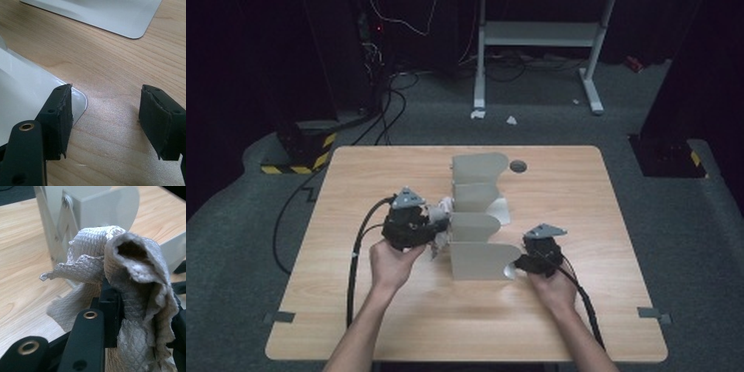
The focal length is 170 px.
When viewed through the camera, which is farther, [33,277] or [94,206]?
[33,277]

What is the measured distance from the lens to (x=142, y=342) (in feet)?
0.249

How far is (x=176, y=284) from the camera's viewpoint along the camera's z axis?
25.0cm

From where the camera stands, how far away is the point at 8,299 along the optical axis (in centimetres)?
25.8

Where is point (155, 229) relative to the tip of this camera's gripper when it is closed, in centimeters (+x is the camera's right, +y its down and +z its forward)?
(12.1, -12.3, 26.7)

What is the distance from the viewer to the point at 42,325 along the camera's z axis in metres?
0.236

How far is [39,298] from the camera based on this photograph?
0.261 meters

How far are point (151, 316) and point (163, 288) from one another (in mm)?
15

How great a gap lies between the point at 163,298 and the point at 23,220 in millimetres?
363

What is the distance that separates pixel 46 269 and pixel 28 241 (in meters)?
0.077

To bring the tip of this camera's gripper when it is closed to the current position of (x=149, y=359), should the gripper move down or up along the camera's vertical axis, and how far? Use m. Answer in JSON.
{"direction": "down", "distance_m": 0.031}

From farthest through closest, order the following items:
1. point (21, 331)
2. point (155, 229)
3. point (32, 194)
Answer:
1. point (32, 194)
2. point (155, 229)
3. point (21, 331)

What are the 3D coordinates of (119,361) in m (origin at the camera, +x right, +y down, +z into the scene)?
(0.013, 0.040, 0.080)

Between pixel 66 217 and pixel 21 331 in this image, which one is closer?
pixel 66 217

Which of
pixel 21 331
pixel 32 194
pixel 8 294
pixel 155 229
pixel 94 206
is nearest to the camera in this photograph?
pixel 94 206

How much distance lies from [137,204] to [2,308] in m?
0.231

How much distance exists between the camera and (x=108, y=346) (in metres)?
0.079

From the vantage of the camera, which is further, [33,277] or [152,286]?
[33,277]

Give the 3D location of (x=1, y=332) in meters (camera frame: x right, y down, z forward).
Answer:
(-0.115, 0.069, 0.230)

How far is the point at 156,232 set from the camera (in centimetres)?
37.1

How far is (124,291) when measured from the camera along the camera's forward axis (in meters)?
0.082

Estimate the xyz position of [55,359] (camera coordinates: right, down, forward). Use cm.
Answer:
(-1.4, 3.1, 6.6)

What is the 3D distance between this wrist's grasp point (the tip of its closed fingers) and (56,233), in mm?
124

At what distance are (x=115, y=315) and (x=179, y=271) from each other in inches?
10.14

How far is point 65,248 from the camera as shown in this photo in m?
0.206

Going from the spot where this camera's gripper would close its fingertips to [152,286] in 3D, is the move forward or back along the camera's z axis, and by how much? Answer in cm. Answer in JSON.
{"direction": "back", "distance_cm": 3.4}

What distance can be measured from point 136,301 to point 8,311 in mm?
217
